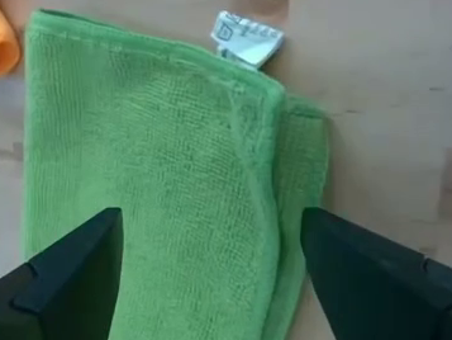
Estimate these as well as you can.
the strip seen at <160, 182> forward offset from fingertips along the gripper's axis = 46 millimetres.
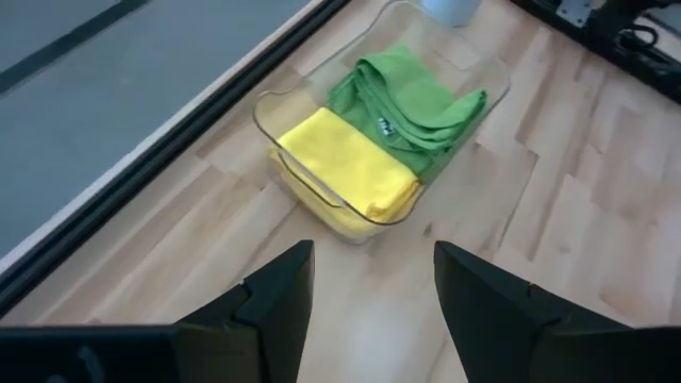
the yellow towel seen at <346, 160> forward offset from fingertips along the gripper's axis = 270 millimetres.
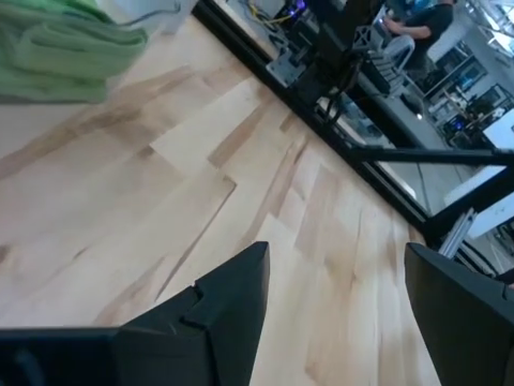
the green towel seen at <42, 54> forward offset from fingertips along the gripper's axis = 139 millimetres.
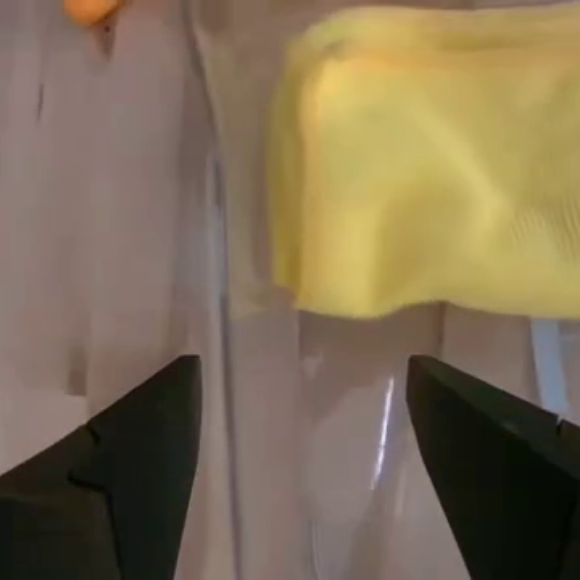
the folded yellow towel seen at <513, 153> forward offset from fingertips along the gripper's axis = 60 millimetres.
